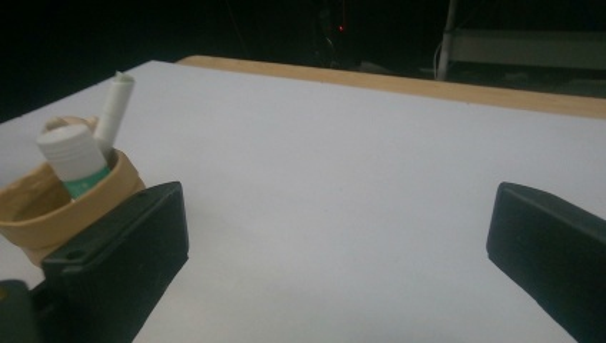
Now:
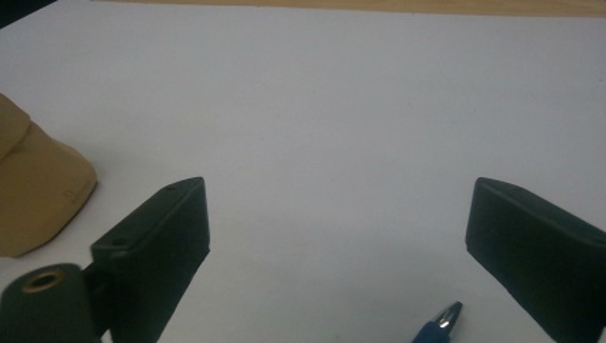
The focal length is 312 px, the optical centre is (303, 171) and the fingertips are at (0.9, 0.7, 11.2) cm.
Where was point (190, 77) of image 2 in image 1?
[258, 142]
